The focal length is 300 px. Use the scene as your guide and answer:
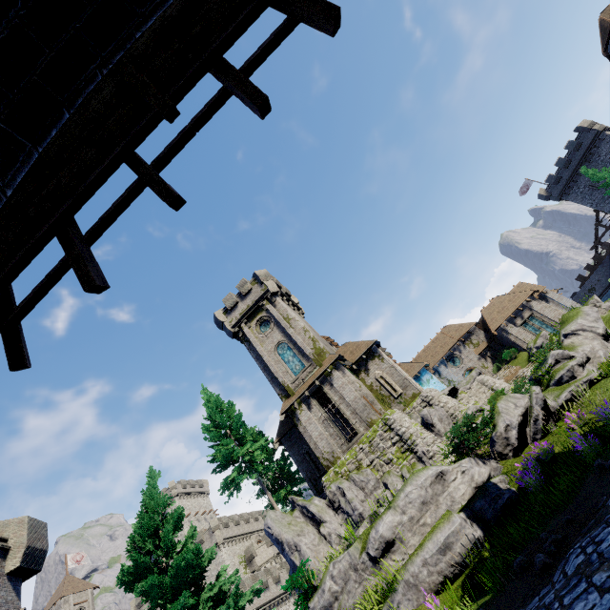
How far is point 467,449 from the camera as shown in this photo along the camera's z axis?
1130 cm

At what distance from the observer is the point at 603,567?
3.52 m

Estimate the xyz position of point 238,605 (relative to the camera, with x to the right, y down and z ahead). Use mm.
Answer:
(-2513, 11408, 11570)

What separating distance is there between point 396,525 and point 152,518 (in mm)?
10978

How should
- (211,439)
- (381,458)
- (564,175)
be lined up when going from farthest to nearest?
(564,175) > (211,439) > (381,458)

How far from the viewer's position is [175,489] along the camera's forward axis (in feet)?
216

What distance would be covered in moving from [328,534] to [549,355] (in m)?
15.4

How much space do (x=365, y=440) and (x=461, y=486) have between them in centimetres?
1153

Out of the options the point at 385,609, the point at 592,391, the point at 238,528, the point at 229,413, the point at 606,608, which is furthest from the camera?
the point at 238,528

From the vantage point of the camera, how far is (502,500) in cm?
916

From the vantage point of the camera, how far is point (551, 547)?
555 cm

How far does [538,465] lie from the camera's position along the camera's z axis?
31.9 ft

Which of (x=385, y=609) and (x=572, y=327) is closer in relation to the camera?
(x=385, y=609)

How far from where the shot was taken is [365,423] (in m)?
22.1

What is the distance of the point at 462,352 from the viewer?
40281mm

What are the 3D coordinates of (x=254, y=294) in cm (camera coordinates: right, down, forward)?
(-545, -117, 3259)

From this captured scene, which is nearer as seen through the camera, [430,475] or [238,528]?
[430,475]

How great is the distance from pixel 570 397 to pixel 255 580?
46.2 metres

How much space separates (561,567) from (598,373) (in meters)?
11.2

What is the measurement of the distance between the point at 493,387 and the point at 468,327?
51.1 ft

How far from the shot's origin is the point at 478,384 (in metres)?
27.9

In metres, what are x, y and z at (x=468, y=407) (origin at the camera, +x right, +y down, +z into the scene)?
(10.81, 6.78, 20.17)

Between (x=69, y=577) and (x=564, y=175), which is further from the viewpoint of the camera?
(x=69, y=577)
